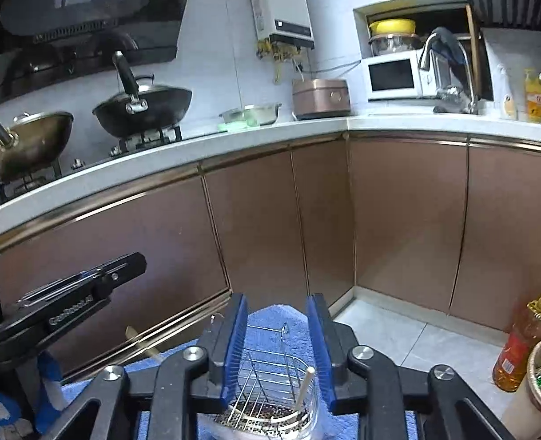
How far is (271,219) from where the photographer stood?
0.78 metres

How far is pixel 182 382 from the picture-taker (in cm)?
6.5

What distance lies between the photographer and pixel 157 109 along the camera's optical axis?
0.69 m

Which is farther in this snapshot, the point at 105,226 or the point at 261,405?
the point at 105,226

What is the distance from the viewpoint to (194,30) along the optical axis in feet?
3.43

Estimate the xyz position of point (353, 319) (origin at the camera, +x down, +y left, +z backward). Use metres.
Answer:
(0.427, -0.358, -1.091)

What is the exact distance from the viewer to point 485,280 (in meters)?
0.70

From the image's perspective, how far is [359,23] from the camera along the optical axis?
123.3 centimetres

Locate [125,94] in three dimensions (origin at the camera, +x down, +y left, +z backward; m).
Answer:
(-0.344, 0.393, -0.612)

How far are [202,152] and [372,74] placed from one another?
118.8 cm

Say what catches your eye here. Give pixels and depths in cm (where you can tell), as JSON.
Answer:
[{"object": "blurred tan stick", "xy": [148, 350]}, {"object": "wire utensil basket", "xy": [268, 385]}, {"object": "white counter", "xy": [237, 136], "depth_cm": 64.5}, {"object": "oil bottle", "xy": [522, 350]}]

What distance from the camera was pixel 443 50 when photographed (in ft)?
2.64

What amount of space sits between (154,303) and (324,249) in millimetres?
623

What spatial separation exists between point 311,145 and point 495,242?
26.96 inches

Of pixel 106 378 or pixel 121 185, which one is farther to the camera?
pixel 121 185

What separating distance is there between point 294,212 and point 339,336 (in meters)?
0.75

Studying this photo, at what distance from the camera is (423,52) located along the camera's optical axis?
83.4 cm

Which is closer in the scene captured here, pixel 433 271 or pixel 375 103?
pixel 433 271
